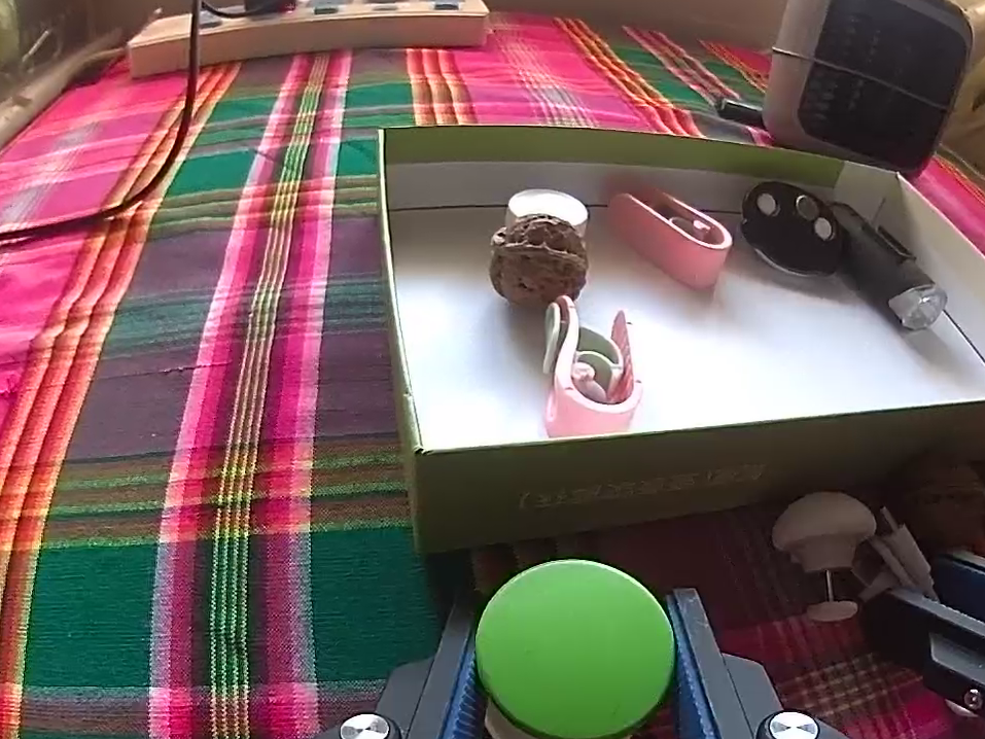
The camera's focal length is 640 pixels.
1. Suppose someone stood far beyond both objects, looking straight back toward the camera. Which would be farther from them, the walnut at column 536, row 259 or the round green-lidded jar?
The round green-lidded jar.
2. If the only one of the round green-lidded jar and the walnut left unmoved is the one nearest the lens, is the walnut left unmoved?
No.
